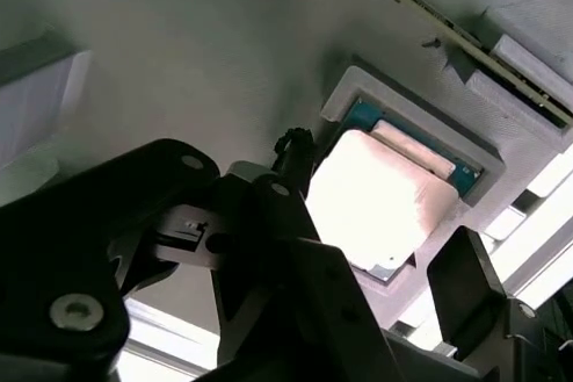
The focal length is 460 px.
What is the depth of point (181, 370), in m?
0.23
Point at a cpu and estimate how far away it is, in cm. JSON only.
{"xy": [381, 200], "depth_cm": 14.6}
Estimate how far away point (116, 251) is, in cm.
8.3
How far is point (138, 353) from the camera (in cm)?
22.6
